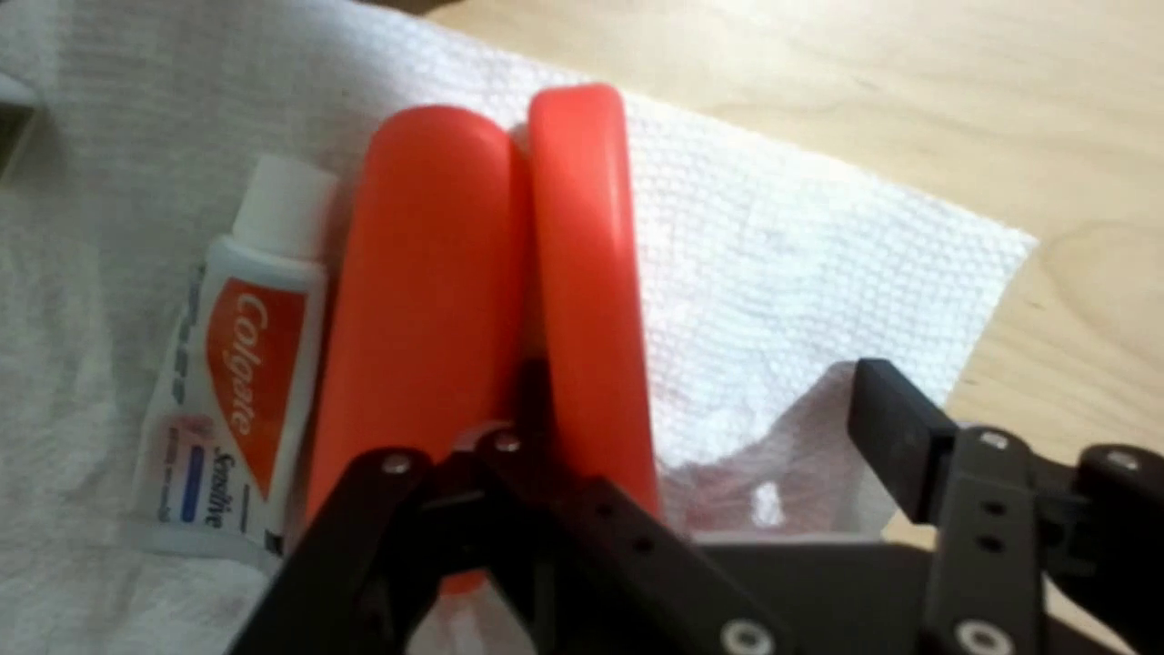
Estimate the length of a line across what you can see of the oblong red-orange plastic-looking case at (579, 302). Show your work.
Physical size ≈ 2.0 cm
Endpoints: (543, 306), (638, 298)
Apparent size = sqrt((638 - 543)^2 + (306 - 298)^2) = 95 px
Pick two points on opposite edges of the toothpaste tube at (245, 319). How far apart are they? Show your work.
Physical size ≈ 10.0 cm
Endpoints: (199, 554), (277, 158)
Apparent size = sqrt((277 - 199)^2 + (554 - 158)^2) = 404 px
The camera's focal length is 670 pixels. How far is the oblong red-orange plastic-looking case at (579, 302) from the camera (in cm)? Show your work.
Distance from the camera = focal length * physical size / apparent size = 670 * 2.0 / 95 = 14.1 cm
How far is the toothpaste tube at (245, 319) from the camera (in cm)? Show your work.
Distance from the camera = focal length * physical size / apparent size = 670 * 10.0 / 404 = 16.6 cm
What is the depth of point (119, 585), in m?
0.172
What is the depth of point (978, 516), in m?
0.093
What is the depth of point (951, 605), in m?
0.074
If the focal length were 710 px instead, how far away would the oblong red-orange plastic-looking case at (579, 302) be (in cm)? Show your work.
Distance from the camera = focal length * physical size / apparent size = 710 * 2.0 / 95 = 14.9 cm
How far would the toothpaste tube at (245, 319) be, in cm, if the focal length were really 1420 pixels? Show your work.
Distance from the camera = focal length * physical size / apparent size = 1420 * 10.0 / 404 = 35.1 cm
